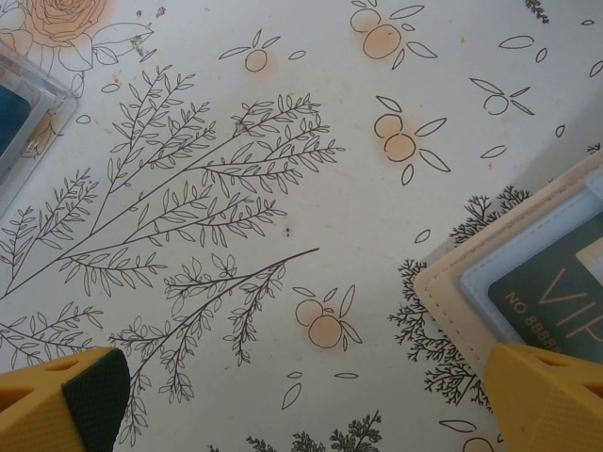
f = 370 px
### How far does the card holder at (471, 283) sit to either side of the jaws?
right by 45 millimetres

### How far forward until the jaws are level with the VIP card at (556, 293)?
8 millimetres

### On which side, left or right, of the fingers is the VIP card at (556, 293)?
right

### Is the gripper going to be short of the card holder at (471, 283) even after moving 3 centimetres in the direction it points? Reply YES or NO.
NO

